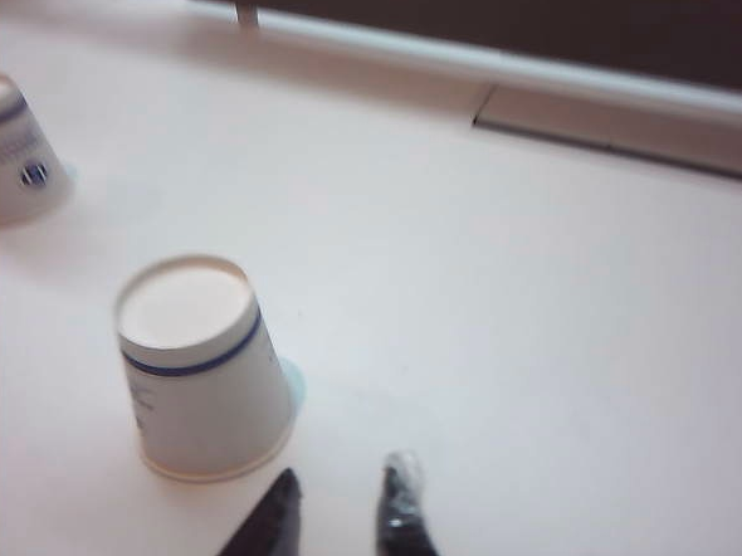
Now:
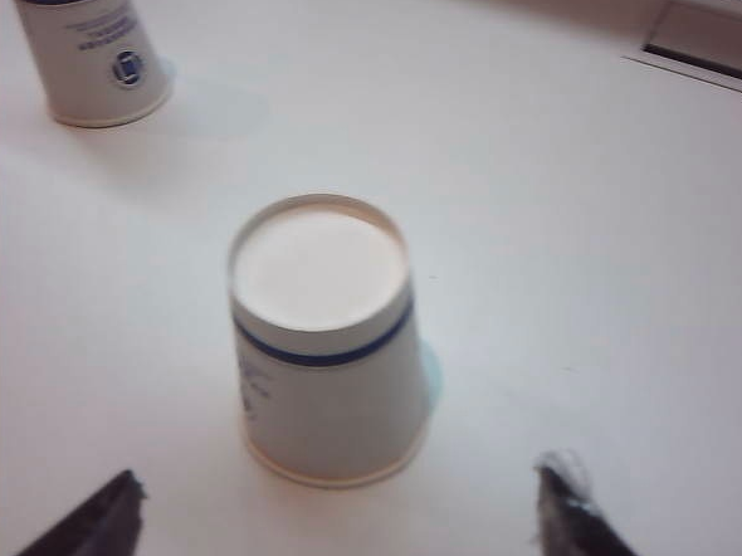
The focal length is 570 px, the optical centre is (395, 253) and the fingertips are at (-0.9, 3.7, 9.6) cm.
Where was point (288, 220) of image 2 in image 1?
[163, 276]
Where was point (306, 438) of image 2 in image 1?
[185, 439]
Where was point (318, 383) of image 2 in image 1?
[188, 390]
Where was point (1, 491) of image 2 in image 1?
out of view
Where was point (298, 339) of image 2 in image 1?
[168, 355]
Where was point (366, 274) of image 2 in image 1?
[219, 306]
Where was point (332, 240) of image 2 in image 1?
[195, 286]
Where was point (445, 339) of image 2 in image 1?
[306, 360]
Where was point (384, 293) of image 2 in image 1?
[232, 317]
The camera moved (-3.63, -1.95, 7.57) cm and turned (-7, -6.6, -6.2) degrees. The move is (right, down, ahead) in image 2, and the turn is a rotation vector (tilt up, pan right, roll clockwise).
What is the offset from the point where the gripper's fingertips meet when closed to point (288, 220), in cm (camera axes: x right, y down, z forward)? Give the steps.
Same point in image 1: (163, 276)
Lens distortion: small
With the camera's turn undone = (163, 276) rotated by (7, 6.6, 6.2) degrees = (238, 186)
Shift in x = 238 - 288 = -50 px
Pixels from centre = 238 - 395 = -157 px
Depth = (focal length × move right - pixels from centre × move ahead) / shift = (570 × (-3.63) - (-157) × 7.57) / (-50) = (-2069.1 - (-1188.49)) / (-50) = -880.61 / (-50) = 17.6 cm
Right of the camera = (x - centre x) × depth / focal length = (288 - 395) × 17.6 / 570 = -3.3 cm
Down from the camera = (y - centre y) × depth / focal length = (220 - 253) × 17.6 / 570 = -1.0 cm
Offset = (right, down, depth) - fingertips = (-3.3, -1.0, 17.6) - (-0.9, 3.7, 9.6) = (-2.4, -4.7, 8.0) cm
Between the fingers? no
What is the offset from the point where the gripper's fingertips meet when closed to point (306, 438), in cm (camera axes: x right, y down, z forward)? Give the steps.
Same point in image 1: (185, 439)
Lens distortion: small
With the camera's turn undone = (185, 439) rotated by (7, 6.6, 6.2) degrees = (248, 341)
Shift in y = 341 - 438 = -97 px
Pixels from centre = 341 - 253 = 88 px
Depth = (focal length × move down - pixels from centre × move ahead) / shift = (570 × (-1.95) - 88 × 7.57) / (-97) = (-1111.5 - 666.16) / (-97) = -1777.66 / (-97) = 18.3 cm
Right of the camera = (x - centre x) × depth / focal length = (306 - 395) × 18.3 / 570 = -2.9 cm
Down from the camera = (y - centre y) × depth / focal length = (438 - 253) × 18.3 / 570 = 5.9 cm
Offset = (right, down, depth) - fingertips = (-2.9, 5.9, 18.3) - (-0.9, 3.7, 9.6) = (-2.0, 2.2, 8.7) cm
Between the fingers? no
